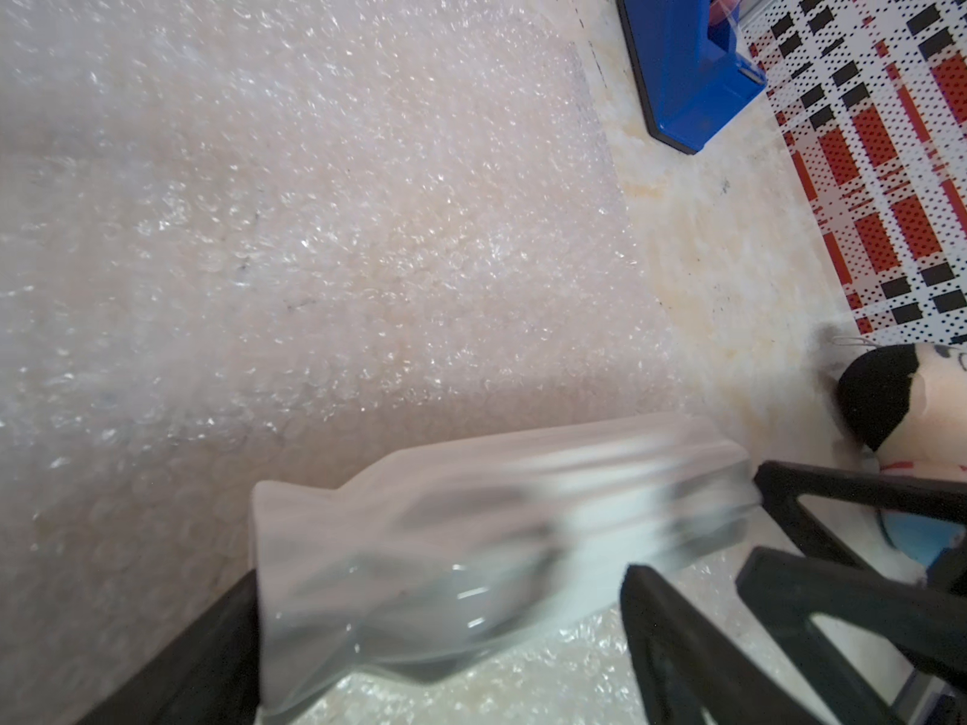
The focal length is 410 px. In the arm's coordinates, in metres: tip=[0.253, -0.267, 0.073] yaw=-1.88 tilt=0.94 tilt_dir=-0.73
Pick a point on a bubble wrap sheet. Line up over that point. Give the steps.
Bubble wrap sheet: at (315, 267)
Where the gripper would land: (366, 567)
Offset right in the image ≈ -0.030 m
Offset up in the image ≈ 0.102 m
Image right, in the arm's axes = (cos(yaw), sin(yaw)) = (cos(-1.88), sin(-1.88)) = (-0.304, -0.953)
Image up, in the arm's axes = (-sin(yaw), cos(yaw)) = (0.953, -0.304)
Move = offset right × image right + offset up × image up = -0.030 × (-0.304, -0.953) + 0.102 × (0.953, -0.304) = (0.106, -0.002) m
Target = tip + move = (0.253, -0.267) + (0.106, -0.002) = (0.359, -0.269) m
Distance to move = √(0.106² + (-0.002)²) = 0.106 m
Lined up before moving (within 0.02 m)? 0.106 ≥ 0.02, so no
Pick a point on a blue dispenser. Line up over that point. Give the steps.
Blue dispenser: at (698, 81)
Where the gripper would land: (366, 567)
Offset right in the image ≈ 0.214 m
Offset up in the image ≈ 0.302 m
Image right, in the arm's axes = (cos(yaw), sin(yaw)) = (cos(-1.88), sin(-1.88)) = (-0.304, -0.953)
Image up, in the arm's axes = (-sin(yaw), cos(yaw)) = (0.953, -0.304)
Move = offset right × image right + offset up × image up = 0.214 × (-0.304, -0.953) + 0.302 × (0.953, -0.304) = (0.223, -0.296) m
Target = tip + move = (0.253, -0.267) + (0.223, -0.296) = (0.476, -0.563) m
Distance to move = √(0.223² + (-0.296)²) = 0.371 m
Lined up before moving (within 0.02 m)? 0.371 ≥ 0.02, so no
